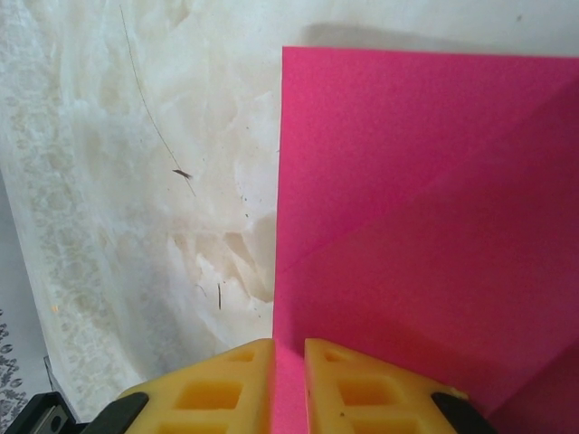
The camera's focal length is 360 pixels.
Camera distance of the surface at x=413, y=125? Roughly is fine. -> About 60mm.
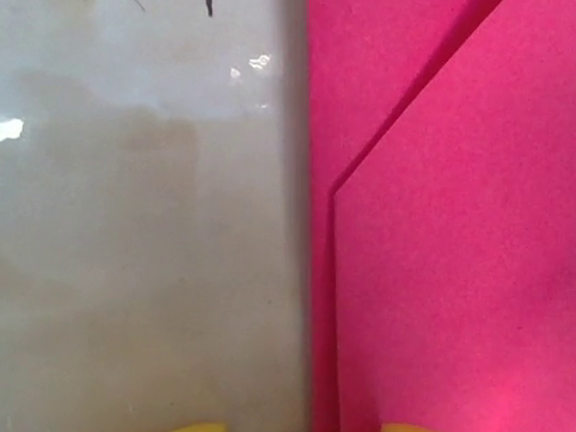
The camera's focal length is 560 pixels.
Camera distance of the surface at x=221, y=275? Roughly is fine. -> About 85mm.
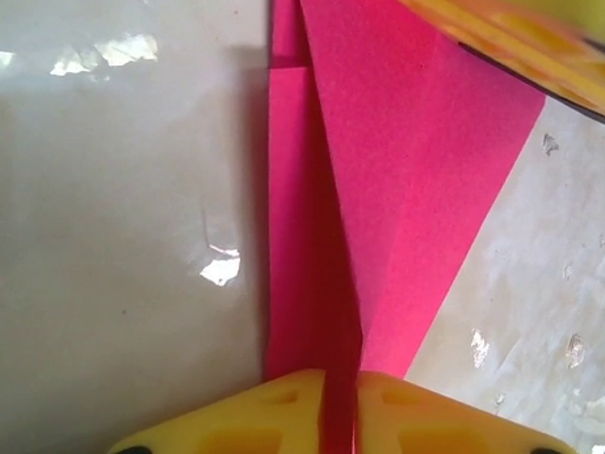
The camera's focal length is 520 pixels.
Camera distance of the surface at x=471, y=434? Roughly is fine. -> About 69mm.
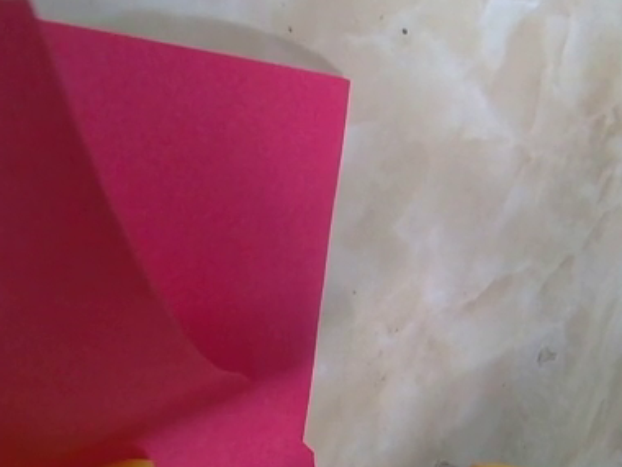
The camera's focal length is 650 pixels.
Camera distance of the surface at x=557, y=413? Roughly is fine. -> About 211mm.
